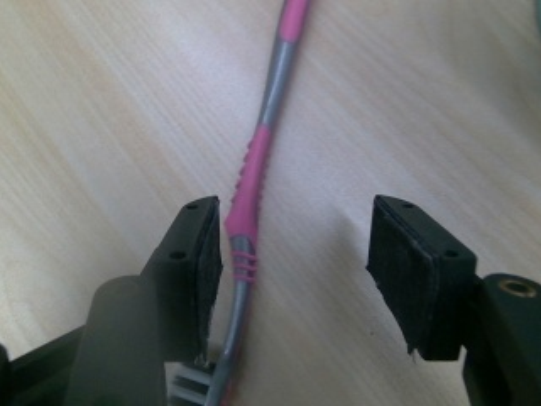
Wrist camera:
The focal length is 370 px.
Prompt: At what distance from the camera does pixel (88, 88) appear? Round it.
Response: The camera is 14 cm from pixel (88, 88).

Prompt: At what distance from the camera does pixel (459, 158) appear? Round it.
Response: The camera is 13 cm from pixel (459, 158).

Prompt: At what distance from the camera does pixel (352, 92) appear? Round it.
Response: The camera is 13 cm from pixel (352, 92).

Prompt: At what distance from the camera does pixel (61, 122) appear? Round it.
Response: The camera is 13 cm from pixel (61, 122).

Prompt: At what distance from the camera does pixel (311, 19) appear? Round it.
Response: The camera is 14 cm from pixel (311, 19).

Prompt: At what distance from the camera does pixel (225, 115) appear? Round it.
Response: The camera is 13 cm from pixel (225, 115).

